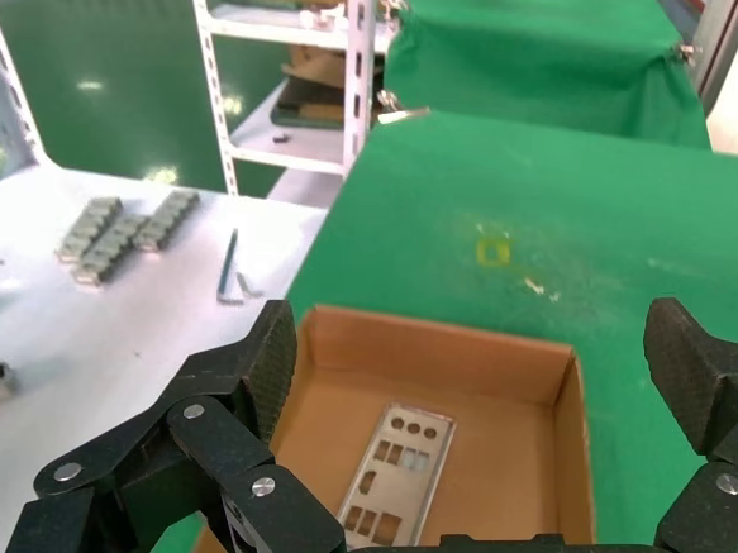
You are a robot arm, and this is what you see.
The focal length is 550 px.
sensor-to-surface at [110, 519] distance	94 mm
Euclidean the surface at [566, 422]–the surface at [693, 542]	281 mm
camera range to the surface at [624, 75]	1098 mm
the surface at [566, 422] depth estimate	331 mm
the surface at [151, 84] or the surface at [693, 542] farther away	The surface at [151, 84]
